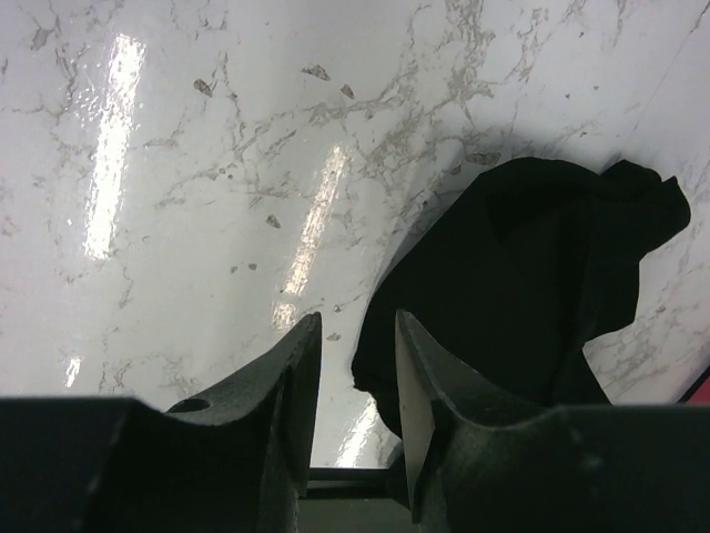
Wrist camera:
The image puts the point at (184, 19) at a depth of 21.4cm.
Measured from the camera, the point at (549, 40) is 27.4cm away.
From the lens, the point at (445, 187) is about 30.0cm away.
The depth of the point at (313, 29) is 23.2cm.
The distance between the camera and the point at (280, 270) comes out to 29.1cm.
